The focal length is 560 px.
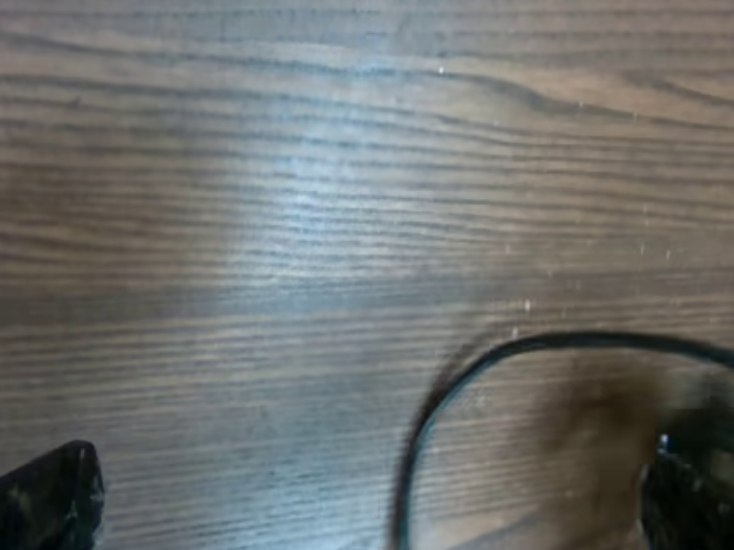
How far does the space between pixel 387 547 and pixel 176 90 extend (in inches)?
6.62

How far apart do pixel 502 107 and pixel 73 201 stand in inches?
5.46

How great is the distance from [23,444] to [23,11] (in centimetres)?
12.1

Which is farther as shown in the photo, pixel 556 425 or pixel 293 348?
pixel 556 425

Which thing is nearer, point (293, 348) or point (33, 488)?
point (33, 488)

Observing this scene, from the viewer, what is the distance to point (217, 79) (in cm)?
16.6

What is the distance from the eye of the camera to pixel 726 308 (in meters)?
0.228

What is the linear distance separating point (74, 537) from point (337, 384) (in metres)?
0.106

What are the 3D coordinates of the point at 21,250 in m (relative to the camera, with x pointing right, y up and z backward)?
(-0.097, 0.007, -0.158)

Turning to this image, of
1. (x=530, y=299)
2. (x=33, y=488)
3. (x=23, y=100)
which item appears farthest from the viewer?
(x=530, y=299)

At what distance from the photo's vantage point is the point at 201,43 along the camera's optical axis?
16.4cm

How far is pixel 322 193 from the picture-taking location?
0.178m

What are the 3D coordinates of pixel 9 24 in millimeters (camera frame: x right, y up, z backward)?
(-96, 67, -151)

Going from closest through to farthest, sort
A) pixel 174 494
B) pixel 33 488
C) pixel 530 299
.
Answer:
1. pixel 33 488
2. pixel 174 494
3. pixel 530 299

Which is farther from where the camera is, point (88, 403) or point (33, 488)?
point (88, 403)

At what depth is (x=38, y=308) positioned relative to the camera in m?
0.161

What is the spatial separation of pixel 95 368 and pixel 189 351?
2.7 centimetres

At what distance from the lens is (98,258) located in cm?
16.4

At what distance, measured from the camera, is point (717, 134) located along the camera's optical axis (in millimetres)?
217

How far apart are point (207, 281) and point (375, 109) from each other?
0.249ft

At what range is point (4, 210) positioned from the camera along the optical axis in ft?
0.511

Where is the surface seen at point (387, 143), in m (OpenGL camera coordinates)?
(0.007, 0.043, -0.182)

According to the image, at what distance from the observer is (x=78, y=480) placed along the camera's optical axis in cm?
8.8
